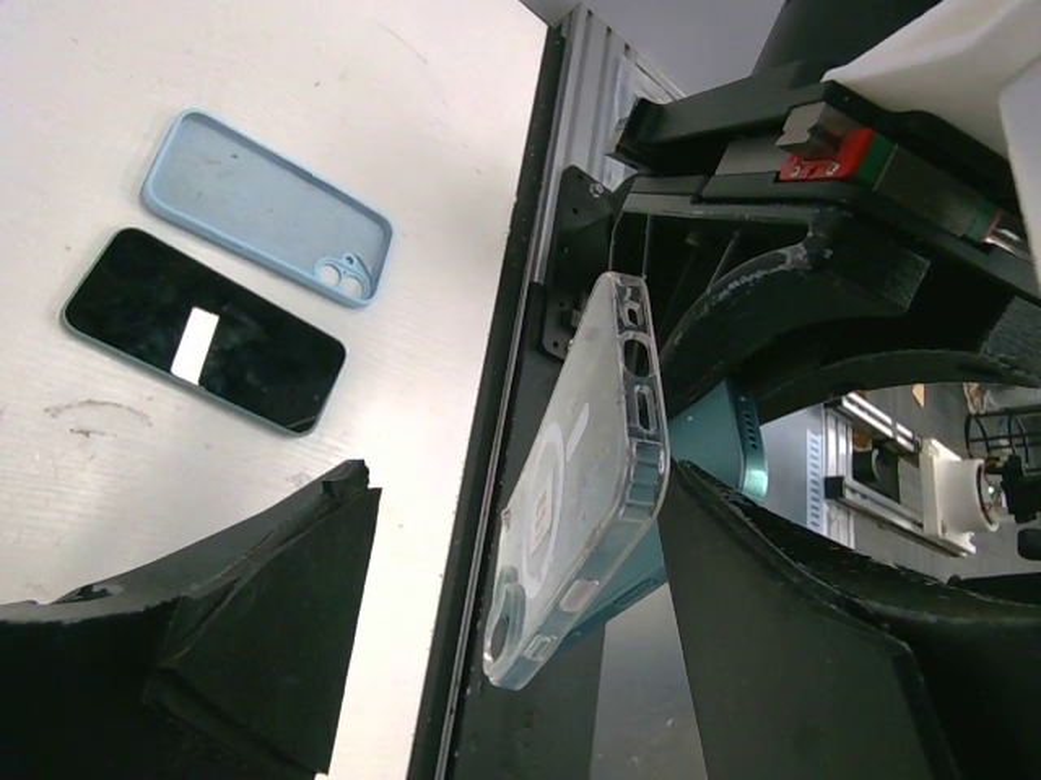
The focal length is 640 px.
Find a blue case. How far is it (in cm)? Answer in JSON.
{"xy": [215, 182], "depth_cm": 39.2}
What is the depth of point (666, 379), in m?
0.161
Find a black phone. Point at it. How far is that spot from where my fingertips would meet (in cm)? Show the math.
Where the fingertips would meet: pixel (521, 473), depth: about 14.9 cm
Black phone: pixel (150, 304), depth: about 35.3 cm
Ahead = object depth - fingertip depth = 35.3 - 14.9 = 20.4 cm
Right of the fingertips: about -20.7 cm
Down from the fingertips: about -6.9 cm
Total distance = sqrt(ahead^2 + right^2 + down^2) = sqrt(20.4^2 + (-20.7)^2 + (-6.9)^2) = 29.9 cm
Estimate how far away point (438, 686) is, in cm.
43.0
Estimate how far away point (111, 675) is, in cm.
5.3
